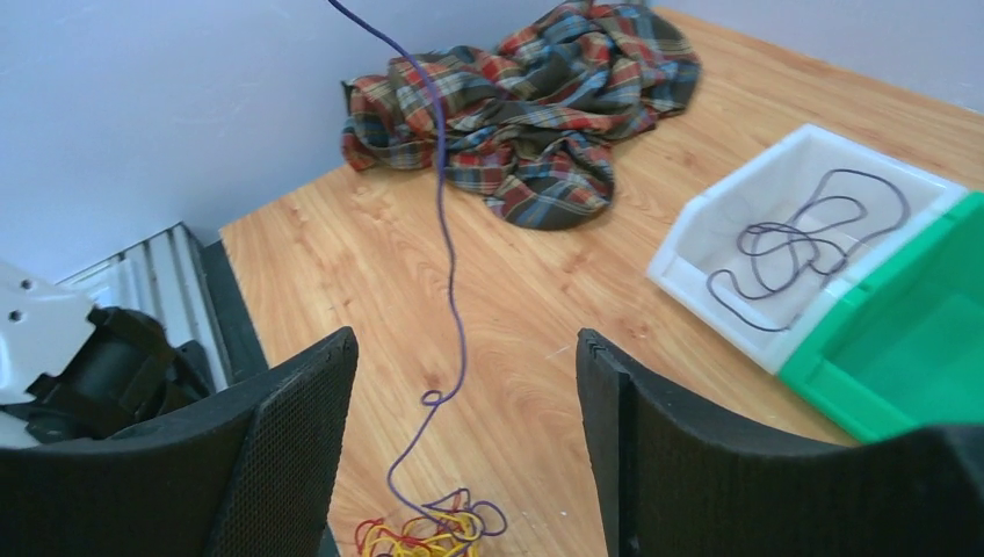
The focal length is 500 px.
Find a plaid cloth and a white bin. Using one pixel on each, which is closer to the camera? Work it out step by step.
Plaid cloth: at (576, 86), depth ≈ 54.2 cm
White bin: at (769, 186), depth ≈ 41.8 cm
Compare the depths: 41.8 < 54.2
Answer: white bin
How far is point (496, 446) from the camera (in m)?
0.366
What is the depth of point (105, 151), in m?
0.530
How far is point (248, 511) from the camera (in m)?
0.080
